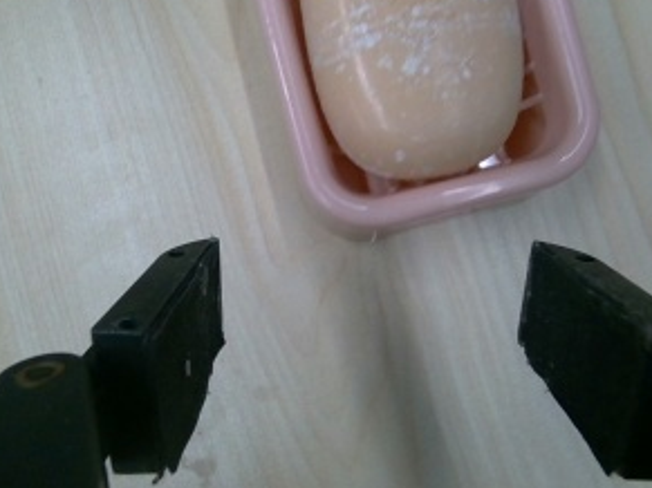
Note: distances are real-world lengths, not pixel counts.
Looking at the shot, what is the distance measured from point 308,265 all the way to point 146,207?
2.31 inches

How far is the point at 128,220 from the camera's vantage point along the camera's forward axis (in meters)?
0.166

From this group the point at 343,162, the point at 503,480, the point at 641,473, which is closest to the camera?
the point at 641,473

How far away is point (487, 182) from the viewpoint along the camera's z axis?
0.132 m

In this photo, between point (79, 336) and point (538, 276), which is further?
point (79, 336)

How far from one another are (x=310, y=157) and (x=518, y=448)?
117 millimetres

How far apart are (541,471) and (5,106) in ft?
0.722

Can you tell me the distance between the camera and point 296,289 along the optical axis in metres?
0.164

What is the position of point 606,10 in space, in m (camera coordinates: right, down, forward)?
(0.098, -0.082, 0.167)

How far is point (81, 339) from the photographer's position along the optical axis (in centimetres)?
16.4

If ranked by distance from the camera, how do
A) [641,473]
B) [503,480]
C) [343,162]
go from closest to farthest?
[641,473]
[343,162]
[503,480]

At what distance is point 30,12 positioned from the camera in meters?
0.169

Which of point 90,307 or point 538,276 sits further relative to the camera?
point 90,307

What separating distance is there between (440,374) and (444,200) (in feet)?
0.207

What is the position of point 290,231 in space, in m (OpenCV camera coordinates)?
(-0.012, -0.004, 0.164)

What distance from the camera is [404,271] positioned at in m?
0.164

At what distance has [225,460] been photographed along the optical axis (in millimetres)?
162

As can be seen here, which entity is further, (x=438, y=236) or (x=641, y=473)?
(x=438, y=236)

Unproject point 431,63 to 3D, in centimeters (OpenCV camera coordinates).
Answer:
(2.7, -4.5, 12.2)

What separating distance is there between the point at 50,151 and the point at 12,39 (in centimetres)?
4.3

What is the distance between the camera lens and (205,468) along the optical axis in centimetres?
16.2

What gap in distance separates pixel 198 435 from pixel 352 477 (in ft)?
0.174

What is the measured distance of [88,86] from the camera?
0.168 metres
